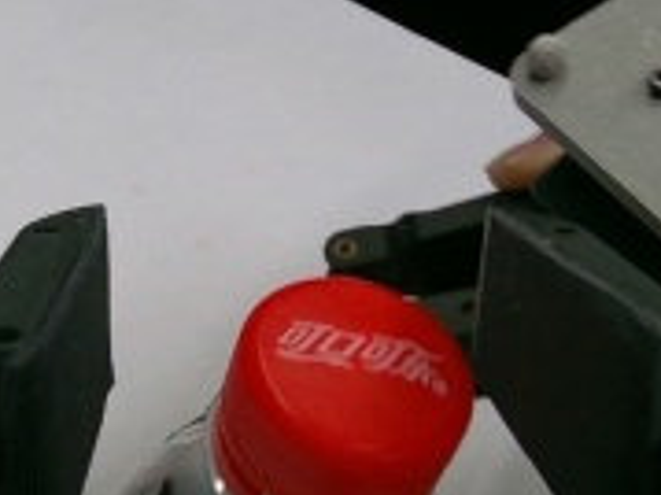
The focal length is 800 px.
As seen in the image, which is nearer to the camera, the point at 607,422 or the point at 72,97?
the point at 607,422

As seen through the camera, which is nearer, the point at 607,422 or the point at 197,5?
the point at 607,422

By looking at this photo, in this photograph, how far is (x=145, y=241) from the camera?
0.342 meters

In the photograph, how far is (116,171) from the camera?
14.40 inches

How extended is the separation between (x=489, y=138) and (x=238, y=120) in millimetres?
146

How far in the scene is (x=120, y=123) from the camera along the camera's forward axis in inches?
15.33

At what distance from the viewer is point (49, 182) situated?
0.349 metres

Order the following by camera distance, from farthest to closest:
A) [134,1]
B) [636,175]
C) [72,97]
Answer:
[134,1]
[72,97]
[636,175]

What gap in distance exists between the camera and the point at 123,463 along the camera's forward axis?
0.270 metres

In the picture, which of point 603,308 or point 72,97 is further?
point 72,97

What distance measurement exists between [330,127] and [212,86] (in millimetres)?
67

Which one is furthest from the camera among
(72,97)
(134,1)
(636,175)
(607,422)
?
(134,1)

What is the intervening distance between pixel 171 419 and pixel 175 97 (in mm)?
191

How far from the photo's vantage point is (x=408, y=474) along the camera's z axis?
0.302 ft

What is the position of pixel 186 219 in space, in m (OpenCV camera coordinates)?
(-0.066, -0.012, 0.358)

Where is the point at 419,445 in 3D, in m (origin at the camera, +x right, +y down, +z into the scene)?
(0.010, 0.023, 0.093)

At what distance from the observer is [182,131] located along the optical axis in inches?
15.66

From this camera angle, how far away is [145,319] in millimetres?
314

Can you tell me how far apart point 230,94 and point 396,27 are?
14.6cm

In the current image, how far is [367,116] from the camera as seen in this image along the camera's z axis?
45.0cm

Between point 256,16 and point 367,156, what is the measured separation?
0.131 metres

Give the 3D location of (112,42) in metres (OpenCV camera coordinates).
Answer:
(-0.121, -0.113, 0.433)

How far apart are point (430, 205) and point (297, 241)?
8.0 centimetres
